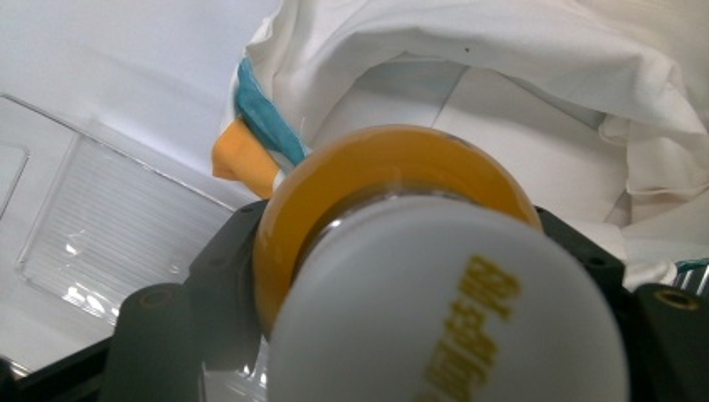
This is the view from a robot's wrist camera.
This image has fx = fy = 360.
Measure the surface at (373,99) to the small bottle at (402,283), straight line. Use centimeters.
25.1 cm
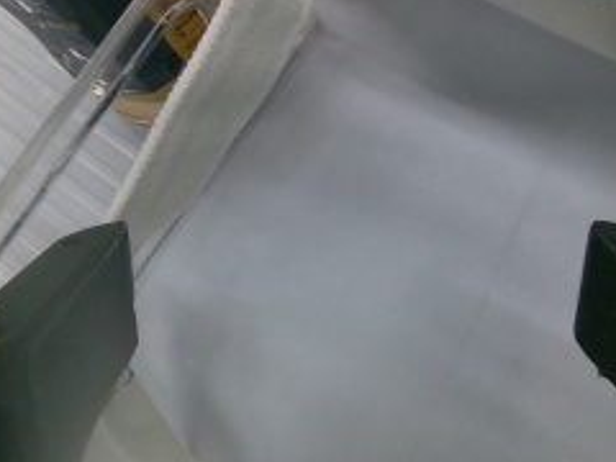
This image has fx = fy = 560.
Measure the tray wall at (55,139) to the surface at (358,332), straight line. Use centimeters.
11.6 cm
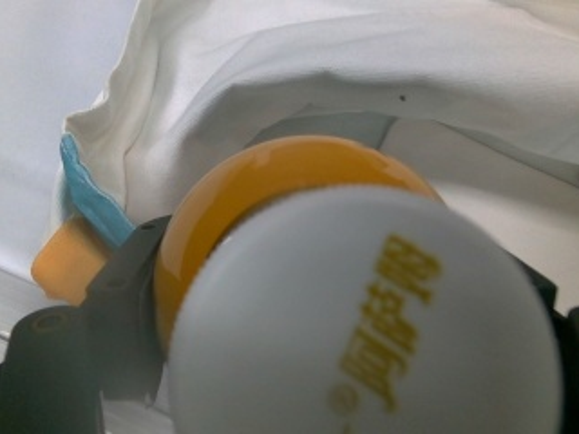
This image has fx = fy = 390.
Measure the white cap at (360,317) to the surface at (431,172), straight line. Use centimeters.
19.0 cm
